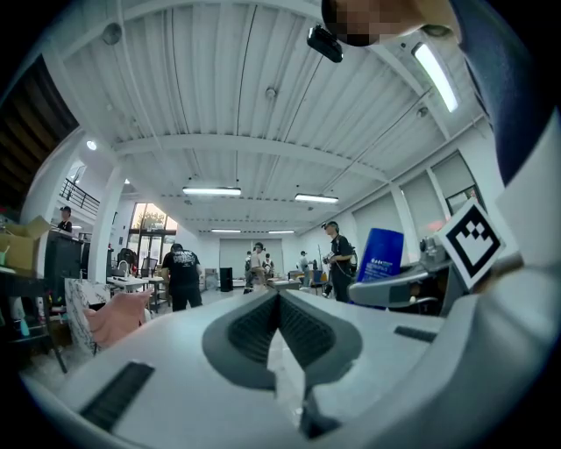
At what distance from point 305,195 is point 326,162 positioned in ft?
3.161

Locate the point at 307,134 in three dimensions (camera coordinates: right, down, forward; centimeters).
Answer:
(43.5, -138.0, 177.2)

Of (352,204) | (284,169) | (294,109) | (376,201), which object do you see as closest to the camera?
(294,109)

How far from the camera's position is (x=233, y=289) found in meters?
5.047

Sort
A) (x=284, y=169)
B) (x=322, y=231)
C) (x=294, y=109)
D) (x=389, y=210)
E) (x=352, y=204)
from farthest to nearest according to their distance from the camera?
(x=322, y=231) > (x=352, y=204) > (x=389, y=210) > (x=284, y=169) > (x=294, y=109)

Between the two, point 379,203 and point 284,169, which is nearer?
point 284,169

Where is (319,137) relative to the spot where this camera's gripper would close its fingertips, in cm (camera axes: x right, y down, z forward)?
(63.2, -143.3, 170.4)

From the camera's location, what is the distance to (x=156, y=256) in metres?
4.299

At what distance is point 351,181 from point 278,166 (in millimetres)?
1961

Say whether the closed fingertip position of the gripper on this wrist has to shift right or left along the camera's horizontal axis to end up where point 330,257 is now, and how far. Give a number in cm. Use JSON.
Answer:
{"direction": "right", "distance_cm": 76.7}

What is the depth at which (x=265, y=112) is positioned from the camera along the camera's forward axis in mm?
1406

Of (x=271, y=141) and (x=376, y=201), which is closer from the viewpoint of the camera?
(x=271, y=141)

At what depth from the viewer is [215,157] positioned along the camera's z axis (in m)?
2.052

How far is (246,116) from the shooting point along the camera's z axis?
4.696ft

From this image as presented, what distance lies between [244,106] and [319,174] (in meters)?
1.979

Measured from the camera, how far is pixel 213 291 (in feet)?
16.054

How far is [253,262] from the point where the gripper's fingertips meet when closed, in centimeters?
274.7

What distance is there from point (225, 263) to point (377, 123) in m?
5.867

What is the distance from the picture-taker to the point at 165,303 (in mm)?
2631

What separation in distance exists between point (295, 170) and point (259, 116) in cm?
132.2

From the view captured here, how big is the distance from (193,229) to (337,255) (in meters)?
4.903

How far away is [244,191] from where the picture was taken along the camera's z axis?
10.486ft

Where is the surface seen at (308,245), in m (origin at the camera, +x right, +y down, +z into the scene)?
(1.320, 0.912, 5.833)

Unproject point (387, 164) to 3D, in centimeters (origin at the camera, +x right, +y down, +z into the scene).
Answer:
(244.2, -135.6, 232.2)

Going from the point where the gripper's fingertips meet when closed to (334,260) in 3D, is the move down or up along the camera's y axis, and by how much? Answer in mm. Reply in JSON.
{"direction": "down", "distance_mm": 474}

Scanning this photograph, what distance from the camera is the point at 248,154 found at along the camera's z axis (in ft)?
6.880

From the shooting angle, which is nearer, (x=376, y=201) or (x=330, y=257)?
(x=330, y=257)
